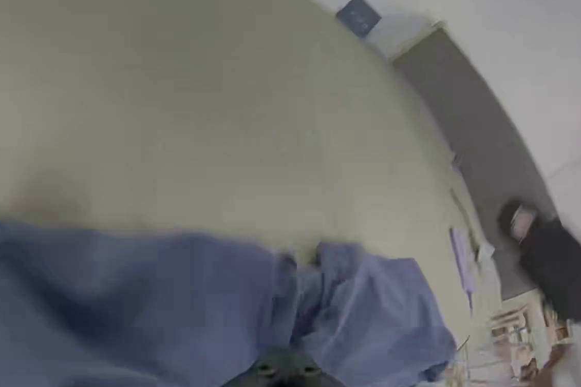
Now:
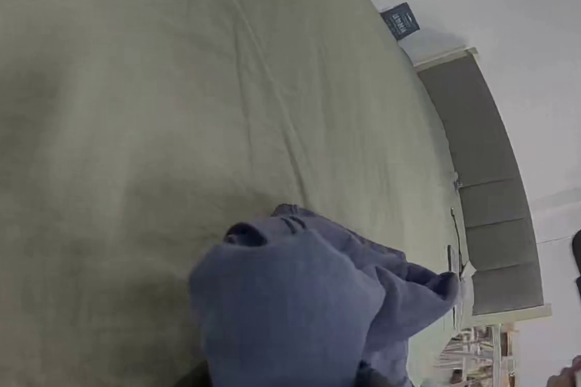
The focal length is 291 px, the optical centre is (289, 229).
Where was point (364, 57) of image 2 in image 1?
[274, 50]
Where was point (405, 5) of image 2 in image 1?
out of view
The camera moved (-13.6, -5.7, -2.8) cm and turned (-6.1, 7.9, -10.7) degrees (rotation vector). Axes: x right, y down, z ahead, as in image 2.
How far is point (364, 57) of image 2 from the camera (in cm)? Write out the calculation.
In image 1: (274, 50)
Lens distortion: too large to triangulate
Depth by eye: about 38.9 cm
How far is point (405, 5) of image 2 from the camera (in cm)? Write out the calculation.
In image 1: out of view, so can't triangulate
Depth by eye: about 89.2 cm
